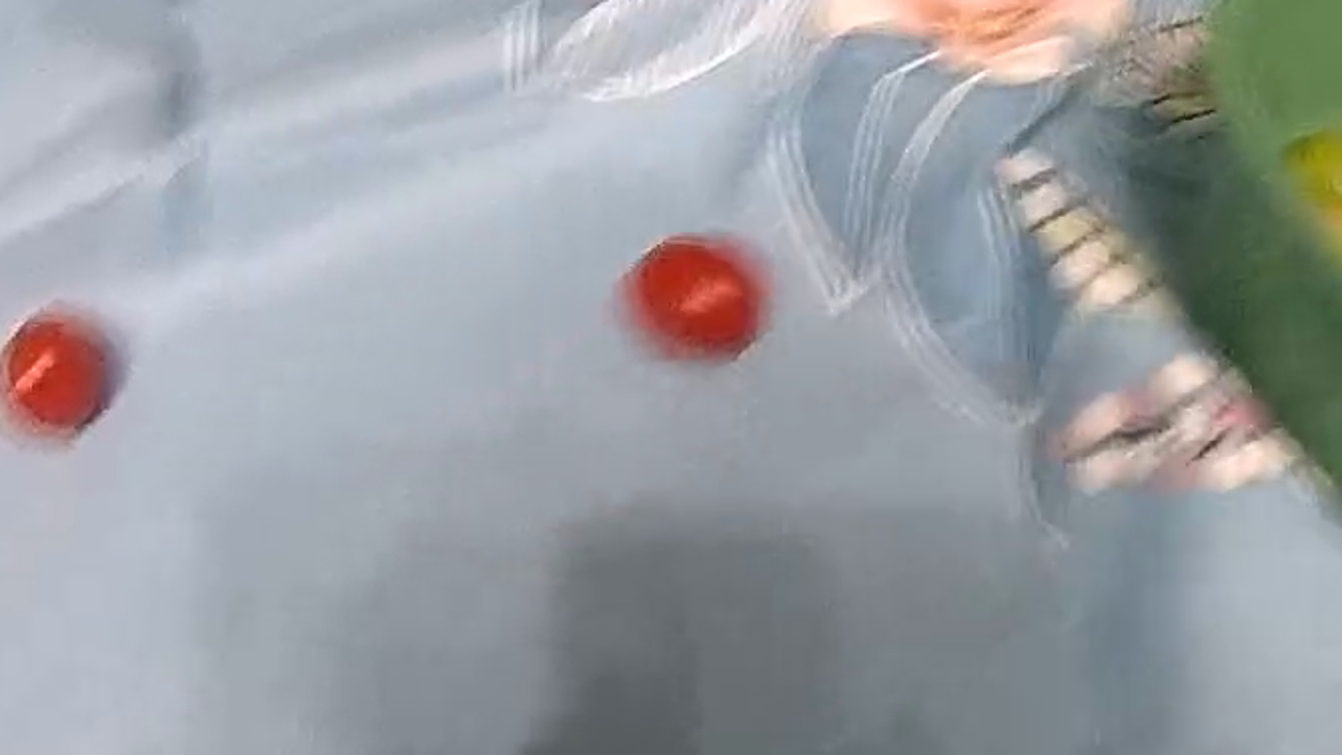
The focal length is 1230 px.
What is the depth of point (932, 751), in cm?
21.7
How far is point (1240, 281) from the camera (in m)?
0.223
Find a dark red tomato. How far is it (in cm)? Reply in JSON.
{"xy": [694, 295], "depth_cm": 25.3}
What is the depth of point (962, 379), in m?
0.264
